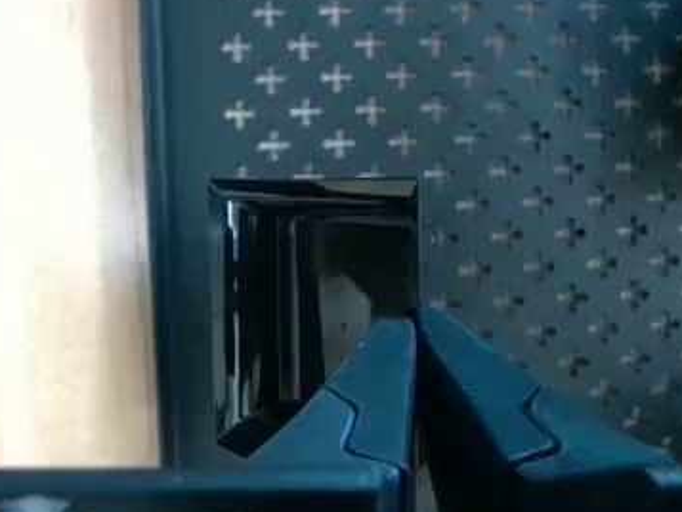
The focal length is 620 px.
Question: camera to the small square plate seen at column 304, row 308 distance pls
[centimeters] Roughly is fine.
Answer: 15 cm, roughly.

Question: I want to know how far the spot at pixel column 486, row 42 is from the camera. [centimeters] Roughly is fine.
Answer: Looks like 15 cm.

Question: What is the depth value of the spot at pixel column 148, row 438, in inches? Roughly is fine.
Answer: Approximately 6 in.

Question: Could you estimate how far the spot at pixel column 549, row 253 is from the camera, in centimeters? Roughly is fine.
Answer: Roughly 15 cm.

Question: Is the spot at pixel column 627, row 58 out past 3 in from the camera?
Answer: yes

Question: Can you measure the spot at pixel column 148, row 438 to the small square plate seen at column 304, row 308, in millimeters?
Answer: roughly 51 mm

